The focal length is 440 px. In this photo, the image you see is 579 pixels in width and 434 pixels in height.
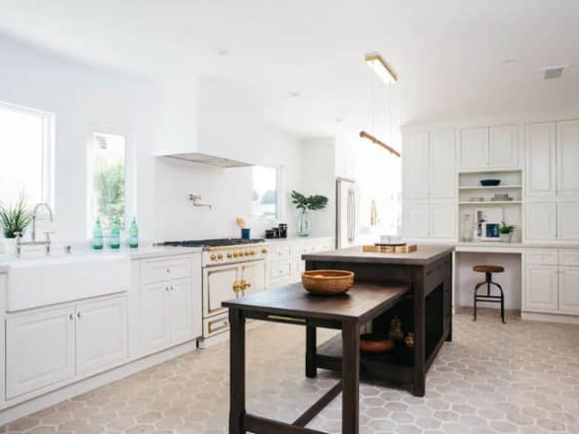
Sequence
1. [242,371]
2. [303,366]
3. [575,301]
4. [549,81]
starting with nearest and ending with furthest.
[242,371] < [303,366] < [549,81] < [575,301]

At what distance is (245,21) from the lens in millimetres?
3076

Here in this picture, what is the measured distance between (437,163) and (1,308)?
5.41 m

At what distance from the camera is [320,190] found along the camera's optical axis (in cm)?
741

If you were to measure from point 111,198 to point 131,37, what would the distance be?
1.55 meters

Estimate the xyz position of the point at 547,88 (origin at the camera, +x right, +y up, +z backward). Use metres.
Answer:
(2.72, 1.36, -4.66)

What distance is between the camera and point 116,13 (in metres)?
2.90

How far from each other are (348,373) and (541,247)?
4.36 m

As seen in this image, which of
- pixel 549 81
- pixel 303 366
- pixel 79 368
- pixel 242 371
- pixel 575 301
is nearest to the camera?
pixel 242 371

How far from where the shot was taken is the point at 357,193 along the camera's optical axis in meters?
8.40

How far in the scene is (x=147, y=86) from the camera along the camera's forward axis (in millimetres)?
4428

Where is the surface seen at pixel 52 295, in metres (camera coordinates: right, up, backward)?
(-1.52, -0.50, -2.79)

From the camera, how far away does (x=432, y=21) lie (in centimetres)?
308

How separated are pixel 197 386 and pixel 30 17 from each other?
2.80 meters

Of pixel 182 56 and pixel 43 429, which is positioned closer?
pixel 43 429

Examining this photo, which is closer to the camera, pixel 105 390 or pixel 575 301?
pixel 105 390

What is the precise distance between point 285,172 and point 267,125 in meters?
0.90

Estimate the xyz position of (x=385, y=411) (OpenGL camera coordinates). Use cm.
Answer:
(61, -123, -278)

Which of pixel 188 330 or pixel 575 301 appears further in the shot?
pixel 575 301

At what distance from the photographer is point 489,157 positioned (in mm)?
5904

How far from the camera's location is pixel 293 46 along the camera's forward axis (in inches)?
139

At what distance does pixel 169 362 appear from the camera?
147 inches

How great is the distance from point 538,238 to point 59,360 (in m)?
5.42
